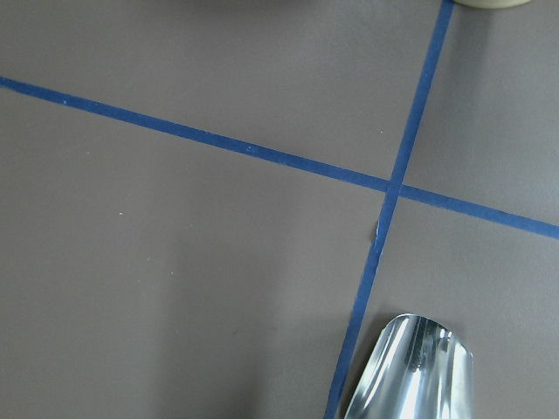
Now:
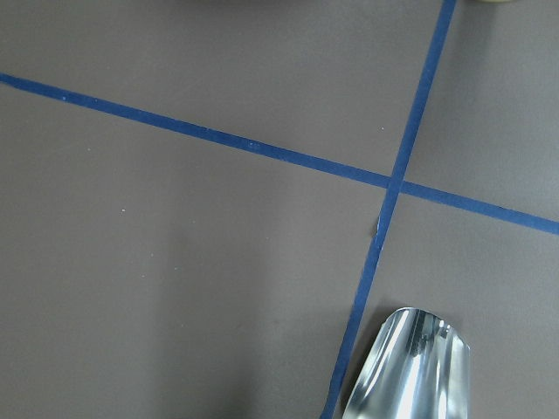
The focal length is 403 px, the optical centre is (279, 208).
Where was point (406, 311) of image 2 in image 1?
[406, 317]
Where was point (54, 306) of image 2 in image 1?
[49, 311]
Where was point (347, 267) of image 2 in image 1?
[346, 272]
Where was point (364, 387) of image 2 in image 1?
[364, 396]
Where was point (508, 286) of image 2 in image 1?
[511, 293]
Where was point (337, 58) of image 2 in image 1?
[336, 63]
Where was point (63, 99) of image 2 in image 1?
[64, 102]
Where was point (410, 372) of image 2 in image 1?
[412, 381]
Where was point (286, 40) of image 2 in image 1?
[285, 46]
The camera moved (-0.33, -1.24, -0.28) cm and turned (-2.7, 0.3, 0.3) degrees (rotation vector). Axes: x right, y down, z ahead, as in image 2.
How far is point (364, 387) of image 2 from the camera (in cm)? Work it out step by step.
Match in image 1: (364, 396)
Lens distortion: small
Without the rotation = (364, 396) rotated by (2.7, -0.3, -0.3) degrees = (361, 373)
Shift in y = 373 - 387 = -14 px
Pixels from centre = 373 - 208 = 165 px
Depth = (focal length · move down - pixels from centre · move ahead) / shift = (403 · (-1.24) - 165 · (-0.28)) / (-14) = (-499.72 - (-46.2)) / (-14) = -453.52 / (-14) = 32.4 cm
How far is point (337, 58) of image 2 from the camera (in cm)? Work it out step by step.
Match in image 1: (336, 63)
Lens distortion: small
Without the rotation = (336, 63) rotated by (2.7, -0.3, -0.3) degrees = (334, 41)
Shift in y = 41 - 58 = -17 px
Pixels from centre = 41 - 208 = -167 px
Depth = (focal length · move down - pixels from centre · move ahead) / shift = (403 · (-1.24) - (-167) · (-0.28)) / (-17) = (-499.72 - 46.76) / (-17) = -546.48 / (-17) = 32.1 cm
